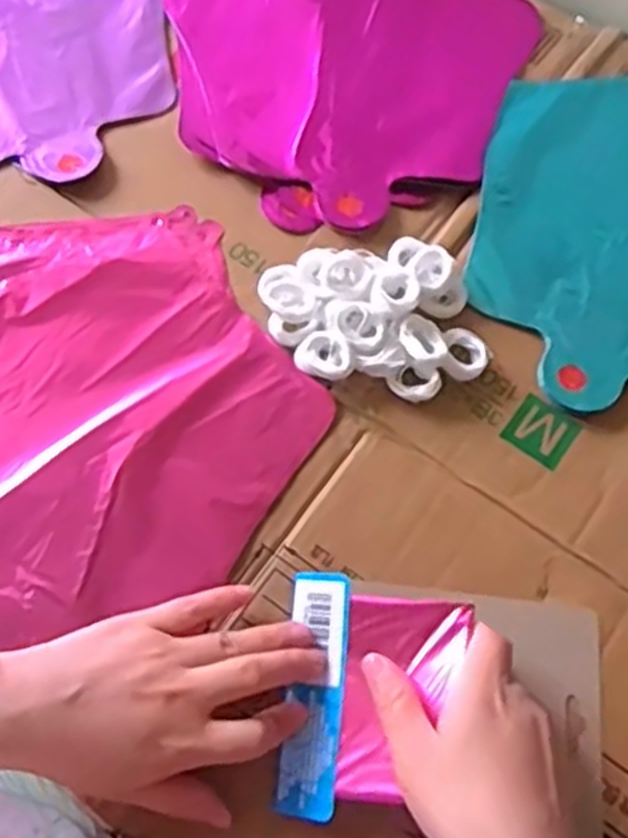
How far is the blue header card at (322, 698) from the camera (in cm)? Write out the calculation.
Opposite edges: (325, 572), (302, 820)
Physical size ≈ 12.1 cm
Size in pixels = √((325 − 302)² + (820 − 572)²) = 249 px
Focal length ≈ 890 px
Depth = focal length × physical size ÷ size in pixels = 890 × 12.1 ÷ 249 = 43.2 cm
